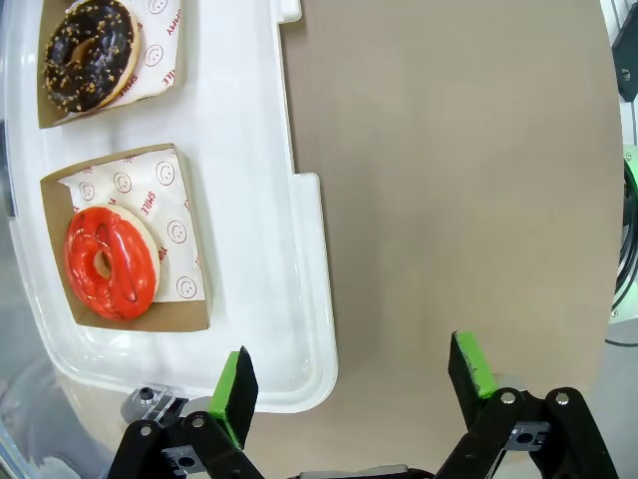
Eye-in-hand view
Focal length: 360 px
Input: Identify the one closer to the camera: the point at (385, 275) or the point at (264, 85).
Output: The point at (264, 85) is closest.
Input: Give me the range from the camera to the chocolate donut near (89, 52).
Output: About 8.0 inches from the camera.
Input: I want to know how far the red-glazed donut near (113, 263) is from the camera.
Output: About 9.3 inches from the camera.
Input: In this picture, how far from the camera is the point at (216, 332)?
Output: Maybe 10.6 inches.
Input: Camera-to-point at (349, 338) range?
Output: Somewhere near 10.7 inches.
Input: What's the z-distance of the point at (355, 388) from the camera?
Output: Roughly 11.1 inches from the viewpoint.
